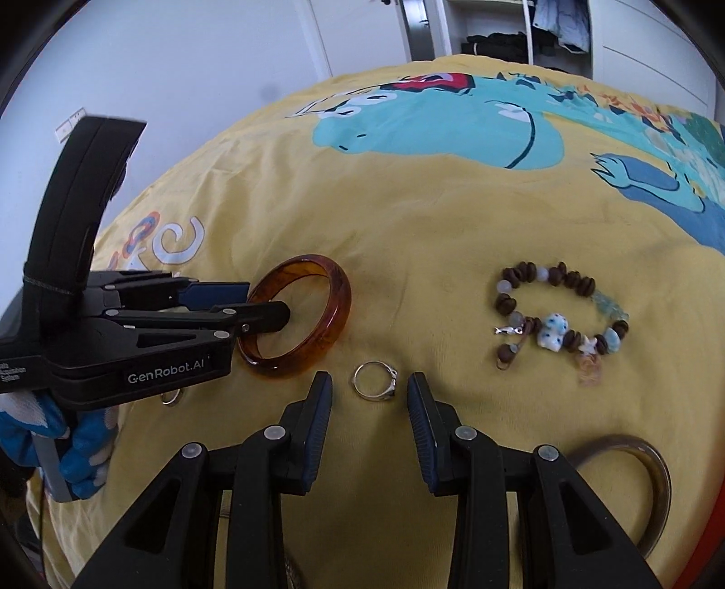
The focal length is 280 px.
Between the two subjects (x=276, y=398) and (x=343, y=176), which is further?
(x=343, y=176)

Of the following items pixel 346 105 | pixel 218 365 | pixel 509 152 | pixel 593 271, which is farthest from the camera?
pixel 346 105

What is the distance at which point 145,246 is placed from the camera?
0.248 metres

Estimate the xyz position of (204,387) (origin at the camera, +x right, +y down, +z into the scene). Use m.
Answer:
(-0.094, 0.045, 0.136)

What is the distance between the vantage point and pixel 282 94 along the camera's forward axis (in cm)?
146.8

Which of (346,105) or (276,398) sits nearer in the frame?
(276,398)

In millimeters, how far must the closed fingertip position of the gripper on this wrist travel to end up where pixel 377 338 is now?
23

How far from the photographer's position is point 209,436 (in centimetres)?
11.8

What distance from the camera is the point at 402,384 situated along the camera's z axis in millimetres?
116

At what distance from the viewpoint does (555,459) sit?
2.26 inches

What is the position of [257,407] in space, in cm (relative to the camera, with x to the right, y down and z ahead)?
(-5.5, 4.8, 12.4)

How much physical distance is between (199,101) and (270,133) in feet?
4.485

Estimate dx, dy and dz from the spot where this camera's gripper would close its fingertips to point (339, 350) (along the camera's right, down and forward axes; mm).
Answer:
(-15, -17, 2)

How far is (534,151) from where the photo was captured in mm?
197

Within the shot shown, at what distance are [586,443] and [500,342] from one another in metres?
0.062

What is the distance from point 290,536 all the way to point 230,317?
0.102m

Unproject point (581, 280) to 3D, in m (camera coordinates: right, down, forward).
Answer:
(0.113, -0.015, 0.117)

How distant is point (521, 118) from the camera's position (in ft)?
0.821

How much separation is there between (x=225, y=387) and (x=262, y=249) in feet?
0.328

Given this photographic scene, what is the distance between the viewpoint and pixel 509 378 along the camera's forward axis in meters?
0.106

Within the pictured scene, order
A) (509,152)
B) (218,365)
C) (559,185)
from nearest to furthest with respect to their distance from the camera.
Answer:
1. (218,365)
2. (559,185)
3. (509,152)

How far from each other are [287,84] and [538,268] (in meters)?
2.180

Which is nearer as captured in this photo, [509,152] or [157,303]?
[157,303]

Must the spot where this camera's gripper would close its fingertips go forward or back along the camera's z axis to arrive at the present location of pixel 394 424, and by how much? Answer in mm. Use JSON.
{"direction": "back", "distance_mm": 22}

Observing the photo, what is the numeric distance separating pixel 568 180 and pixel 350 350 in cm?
20.9

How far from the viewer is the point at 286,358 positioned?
0.425 ft

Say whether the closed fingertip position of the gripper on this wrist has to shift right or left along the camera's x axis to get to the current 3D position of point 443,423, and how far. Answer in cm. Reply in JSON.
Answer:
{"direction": "right", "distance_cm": 2.2}
